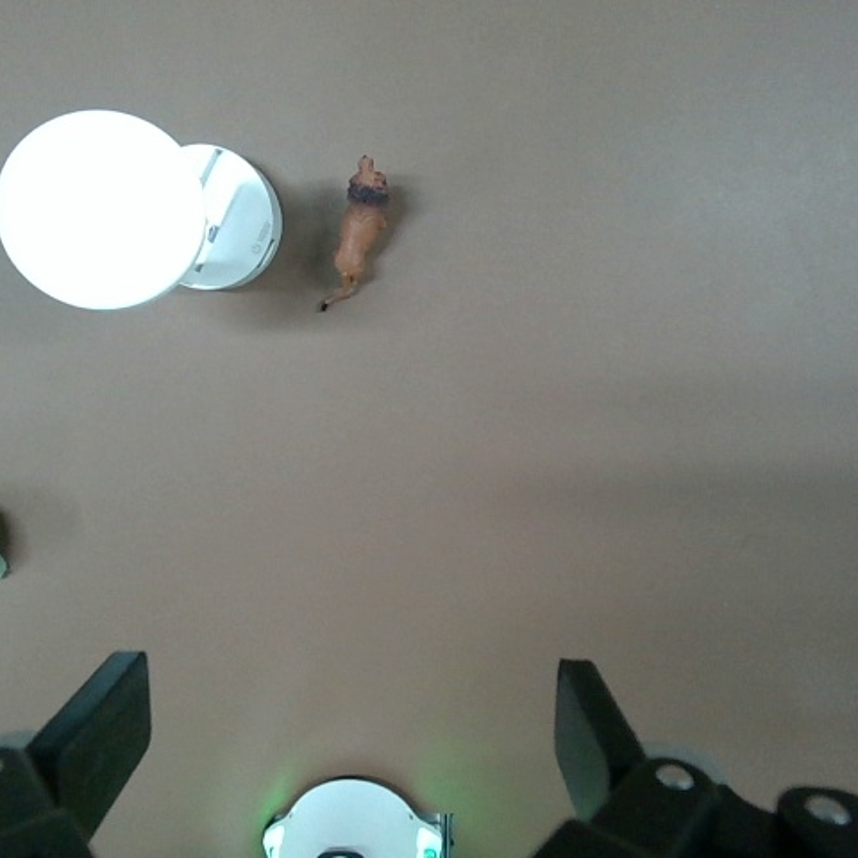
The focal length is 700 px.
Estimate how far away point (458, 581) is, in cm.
67.1
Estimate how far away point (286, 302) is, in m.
0.624
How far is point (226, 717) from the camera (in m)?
0.714
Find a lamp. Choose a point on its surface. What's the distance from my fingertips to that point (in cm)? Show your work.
Where the fingertips would meet: pixel (353, 698), depth ≈ 16.4 cm
Lamp: pixel (115, 215), depth ≈ 39.7 cm
Forward = object depth − fingertip depth = 39.7 − 16.4 = 23.3 cm
Right of the fingertips ≈ -15.2 cm
Down from the fingertips ≈ -19.0 cm
Total distance = √(forward² + right² + down²) = √(23.3² + (-15.2)² + (-19.0)²) = 33.7 cm
